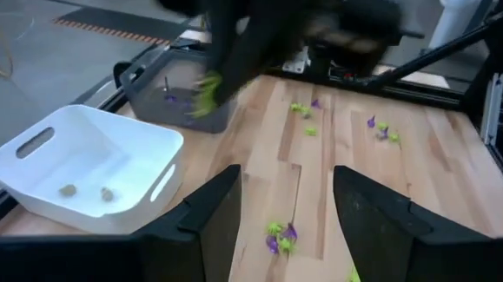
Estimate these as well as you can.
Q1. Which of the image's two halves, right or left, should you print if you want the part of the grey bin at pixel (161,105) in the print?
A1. left

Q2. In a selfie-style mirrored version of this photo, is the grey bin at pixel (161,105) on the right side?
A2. yes

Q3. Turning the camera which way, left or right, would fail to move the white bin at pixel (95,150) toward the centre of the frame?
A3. right

